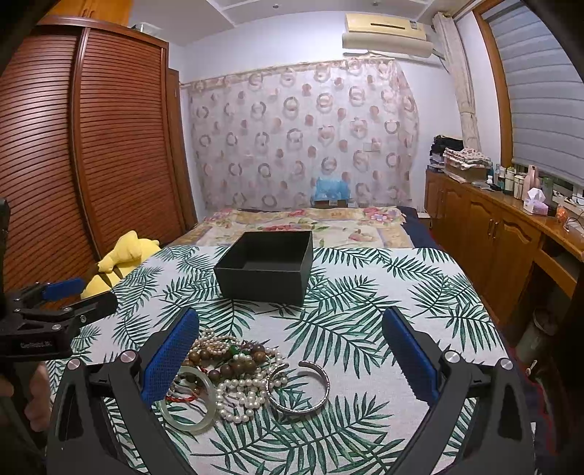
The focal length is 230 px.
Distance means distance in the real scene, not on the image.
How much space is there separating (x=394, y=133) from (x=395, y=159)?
0.820ft

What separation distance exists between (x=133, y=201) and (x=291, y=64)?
6.022 ft

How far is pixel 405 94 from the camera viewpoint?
1.559 meters

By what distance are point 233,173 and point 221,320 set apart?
2.135 metres

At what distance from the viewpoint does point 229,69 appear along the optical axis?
1.717m

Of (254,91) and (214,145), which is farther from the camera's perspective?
(214,145)

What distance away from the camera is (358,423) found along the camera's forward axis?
0.148m

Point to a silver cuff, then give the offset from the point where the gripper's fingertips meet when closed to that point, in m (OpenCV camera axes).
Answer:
(298, 387), offset (0.006, 0.104, 0.064)

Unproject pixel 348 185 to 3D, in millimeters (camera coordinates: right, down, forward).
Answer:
(561, -592, 2078)

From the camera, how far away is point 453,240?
1436mm

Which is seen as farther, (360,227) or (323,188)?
(323,188)

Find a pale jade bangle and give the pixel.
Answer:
[188,400]

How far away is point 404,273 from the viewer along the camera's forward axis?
0.340 m

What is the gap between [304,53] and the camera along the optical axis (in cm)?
156.9

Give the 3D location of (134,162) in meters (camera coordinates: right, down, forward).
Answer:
(-0.843, -0.450, 0.933)

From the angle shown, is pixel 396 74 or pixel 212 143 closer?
pixel 396 74

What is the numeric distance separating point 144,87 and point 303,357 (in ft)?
4.968

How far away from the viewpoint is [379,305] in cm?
28.4

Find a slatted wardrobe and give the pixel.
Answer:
(91,146)

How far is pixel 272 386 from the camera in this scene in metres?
0.191
